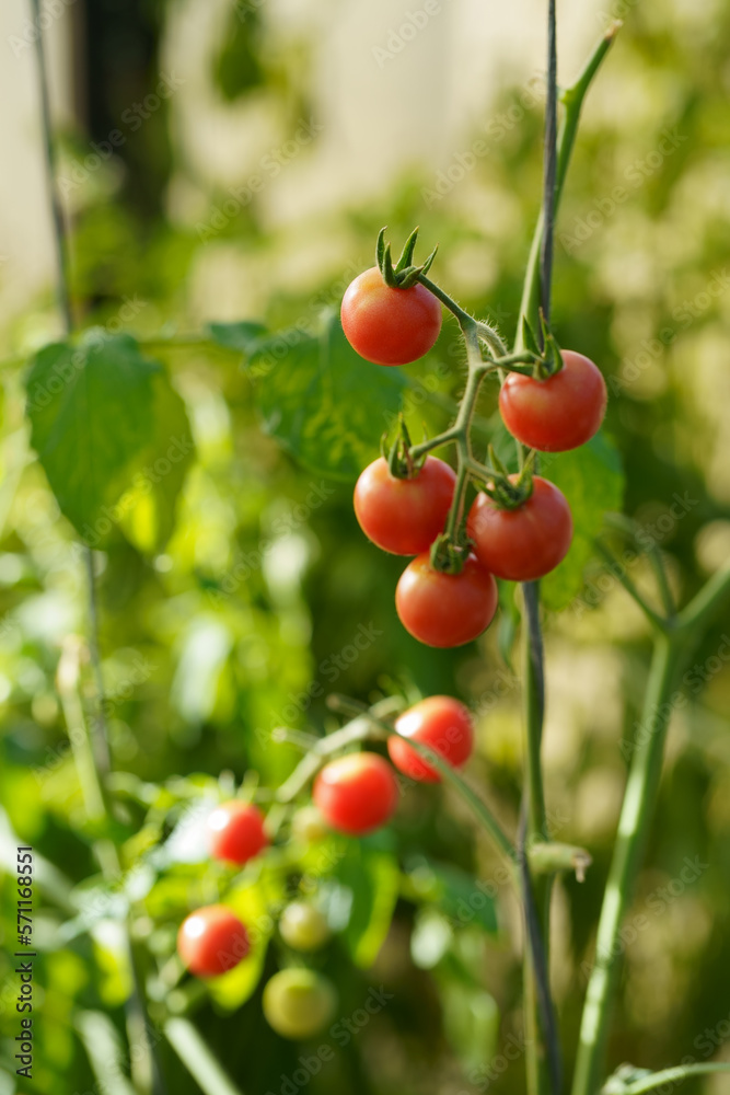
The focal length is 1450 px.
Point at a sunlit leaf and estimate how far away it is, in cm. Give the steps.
Position in the image: (322, 396)
Edge pixels: (230, 331), (377, 451)
Apparent size = √((377 − 230)² + (451 − 331)²) = 190 px
Actual size ≈ 5.1 cm
Depth = focal length × actual size / apparent size = 1450 × 5.1 / 190 = 38.9 cm
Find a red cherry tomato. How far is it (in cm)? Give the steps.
Position in the image: (555, 405)
Edge pixels: (505, 424), (605, 387)
Apparent size = √((605 − 505)² + (424 − 387)²) = 107 px
Actual size ≈ 2.2 cm
Depth = focal length × actual size / apparent size = 1450 × 2.2 / 107 = 29.8 cm
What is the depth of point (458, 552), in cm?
32.3
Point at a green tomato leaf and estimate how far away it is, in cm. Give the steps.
Position in the image: (90, 423)
Edge pixels: (83, 534), (96, 331)
Apparent size = √((96 − 83)² + (534 − 331)²) = 203 px
Actual size ≈ 5.6 cm
Depth = focal length × actual size / apparent size = 1450 × 5.6 / 203 = 40.0 cm
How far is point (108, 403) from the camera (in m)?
0.401
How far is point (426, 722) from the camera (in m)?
0.403
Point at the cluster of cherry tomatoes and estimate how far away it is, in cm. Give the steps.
Position in the image: (433, 480)
Edge pixels: (427, 289), (479, 634)
Apparent size = √((479 − 427)² + (634 − 289)²) = 349 px
Actual size ≈ 7.5 cm
Depth = focal length × actual size / apparent size = 1450 × 7.5 / 349 = 31.2 cm
